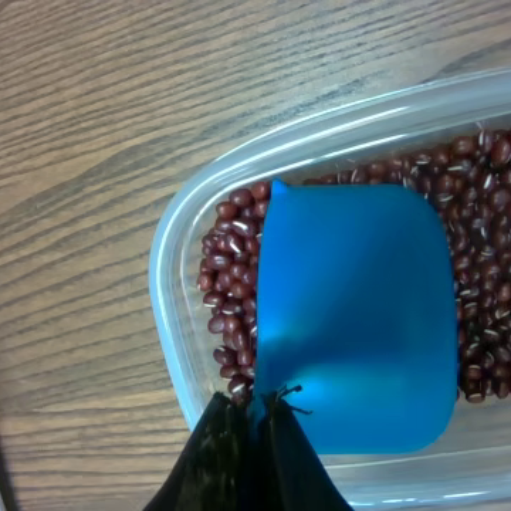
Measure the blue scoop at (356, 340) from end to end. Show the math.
Actual size ≈ 7.1 cm
Endpoints: (354, 452), (360, 186)
Size in pixels = √((360 - 354)² + (452 - 186)²) = 266 px
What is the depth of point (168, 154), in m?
0.212
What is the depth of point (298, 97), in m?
0.196
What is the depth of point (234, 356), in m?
0.163
